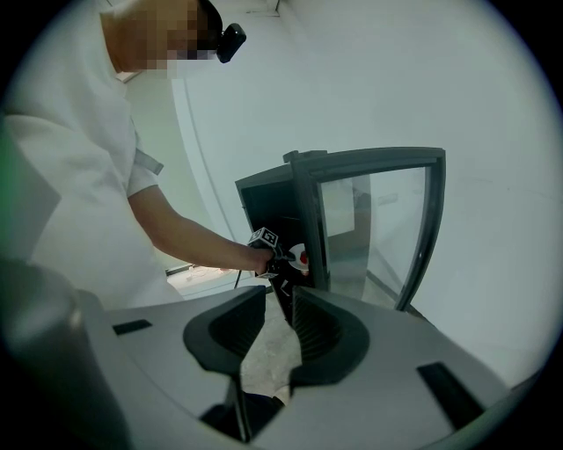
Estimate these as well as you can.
[request] distance from camera to the fridge near (268, 206)? [cm]
[reply] 54.3 centimeters
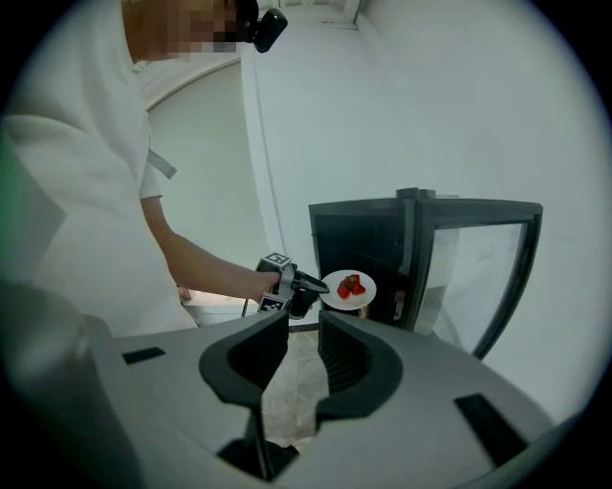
[request] distance from camera to the point at (368, 141)? [cm]
[reply] 75.5 centimeters
